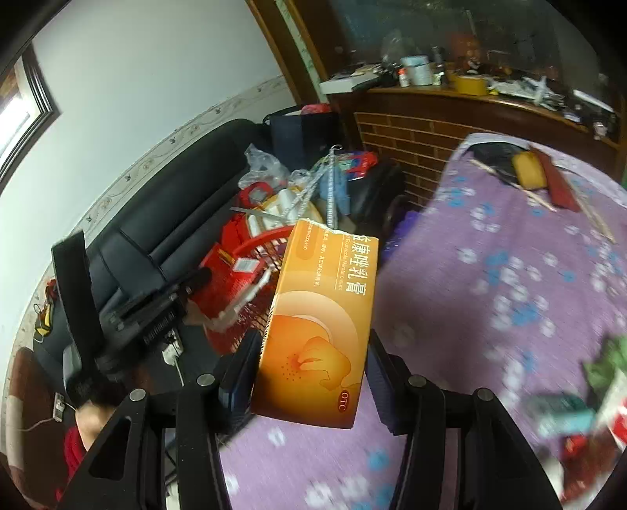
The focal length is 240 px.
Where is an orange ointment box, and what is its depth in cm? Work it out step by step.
Position in the image: (321, 314)
Edges: (268, 315), (370, 333)
Apparent size = sqrt((370 - 268)**2 + (333 - 315)**2) = 104 px
Actual size ~ 4.4 cm
Depth = focal length * actual size / apparent size = 240 * 4.4 / 104 = 10.2 cm
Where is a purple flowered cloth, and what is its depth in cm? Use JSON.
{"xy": [489, 274], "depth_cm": 22.9}
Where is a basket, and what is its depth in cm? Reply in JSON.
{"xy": [266, 240], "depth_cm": 36.1}
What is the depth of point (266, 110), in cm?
121.3
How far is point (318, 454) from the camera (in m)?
0.18
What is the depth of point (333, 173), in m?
0.91
